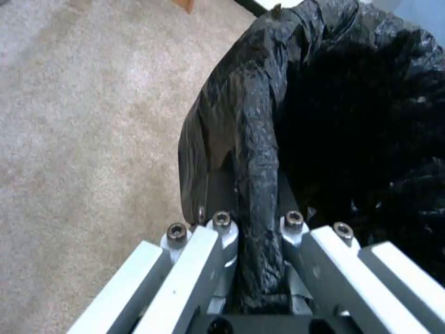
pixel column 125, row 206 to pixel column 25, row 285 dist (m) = 0.16
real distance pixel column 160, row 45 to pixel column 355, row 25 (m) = 0.64
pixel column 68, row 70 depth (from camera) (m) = 0.49
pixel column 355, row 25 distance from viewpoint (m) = 0.15
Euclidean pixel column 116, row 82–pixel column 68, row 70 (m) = 0.10
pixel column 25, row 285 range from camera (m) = 0.31
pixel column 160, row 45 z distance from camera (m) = 0.69
